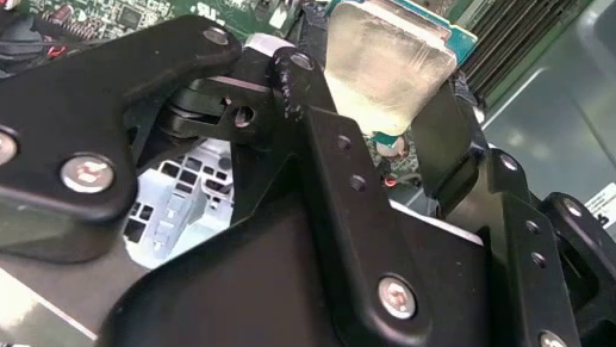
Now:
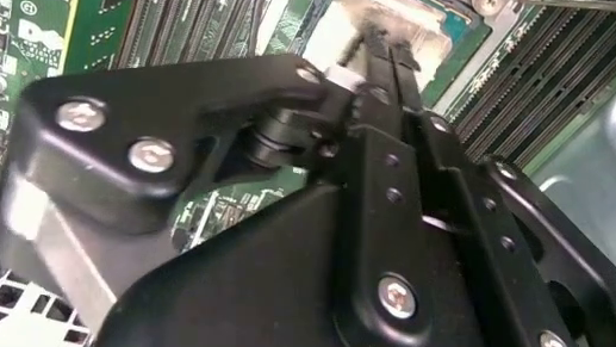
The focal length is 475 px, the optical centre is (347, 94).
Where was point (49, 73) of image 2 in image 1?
out of view
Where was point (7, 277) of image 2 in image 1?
hidden
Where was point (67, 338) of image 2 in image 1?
[178, 187]
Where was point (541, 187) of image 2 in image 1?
[532, 77]
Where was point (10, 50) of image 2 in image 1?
out of view
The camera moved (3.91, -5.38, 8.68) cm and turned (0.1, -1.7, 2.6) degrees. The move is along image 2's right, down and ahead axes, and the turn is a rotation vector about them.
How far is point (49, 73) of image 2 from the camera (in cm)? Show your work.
Same point in image 1: out of view, so can't triangulate
Depth ~ 17.4 cm
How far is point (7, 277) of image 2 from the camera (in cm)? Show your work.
Same point in image 1: hidden, so can't triangulate
Depth ~ 24.3 cm
